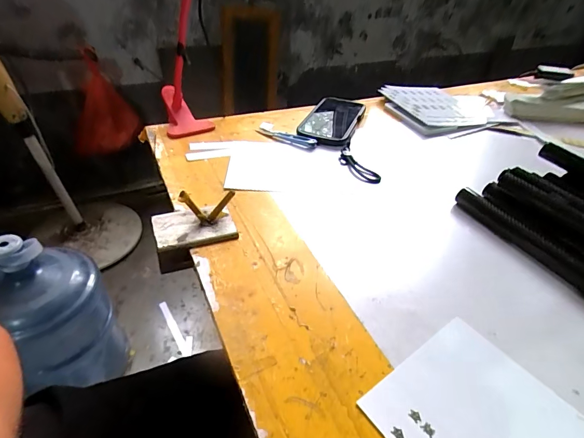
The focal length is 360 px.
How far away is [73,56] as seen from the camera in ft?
4.010

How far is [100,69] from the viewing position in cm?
128.2

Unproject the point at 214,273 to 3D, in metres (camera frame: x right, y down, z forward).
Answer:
(-0.072, 0.051, 0.333)

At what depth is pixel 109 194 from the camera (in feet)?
4.750

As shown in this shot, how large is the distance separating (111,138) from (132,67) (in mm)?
284

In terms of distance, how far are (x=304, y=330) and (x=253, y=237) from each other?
4.72 inches

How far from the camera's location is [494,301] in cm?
34.8

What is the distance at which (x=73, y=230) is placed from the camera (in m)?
1.328

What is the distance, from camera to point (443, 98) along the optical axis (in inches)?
28.38

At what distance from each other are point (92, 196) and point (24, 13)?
63.4 cm

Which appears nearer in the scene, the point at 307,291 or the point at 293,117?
the point at 307,291

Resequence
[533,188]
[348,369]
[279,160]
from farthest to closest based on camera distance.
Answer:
[279,160] → [533,188] → [348,369]

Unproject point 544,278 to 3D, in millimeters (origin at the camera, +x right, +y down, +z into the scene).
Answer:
(252, 60, 357)

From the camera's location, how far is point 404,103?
26.76 inches

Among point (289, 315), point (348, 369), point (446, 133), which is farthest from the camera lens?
point (446, 133)

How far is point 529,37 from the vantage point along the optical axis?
1.961m

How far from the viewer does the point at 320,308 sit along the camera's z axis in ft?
1.027

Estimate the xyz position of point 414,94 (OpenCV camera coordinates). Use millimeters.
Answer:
(249, -254, 728)

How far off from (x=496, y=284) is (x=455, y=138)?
0.308 meters

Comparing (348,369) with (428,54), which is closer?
(348,369)

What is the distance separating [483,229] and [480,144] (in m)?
0.236

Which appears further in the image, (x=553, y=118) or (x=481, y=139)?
(x=553, y=118)

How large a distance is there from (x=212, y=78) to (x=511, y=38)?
5.479 ft
